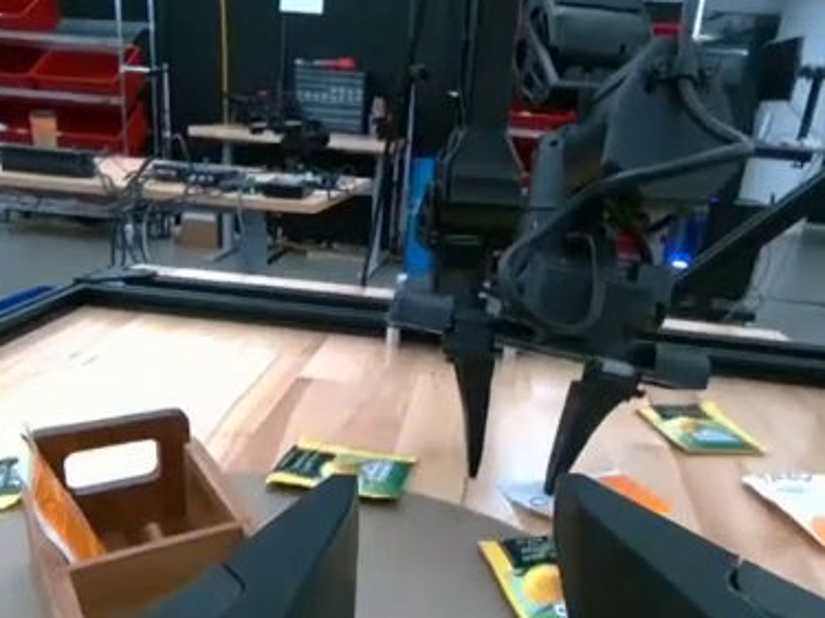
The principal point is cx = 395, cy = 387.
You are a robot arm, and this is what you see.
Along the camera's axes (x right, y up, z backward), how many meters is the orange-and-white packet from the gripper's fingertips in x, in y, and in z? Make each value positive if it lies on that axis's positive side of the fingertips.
[0.244, -0.049, -0.322]
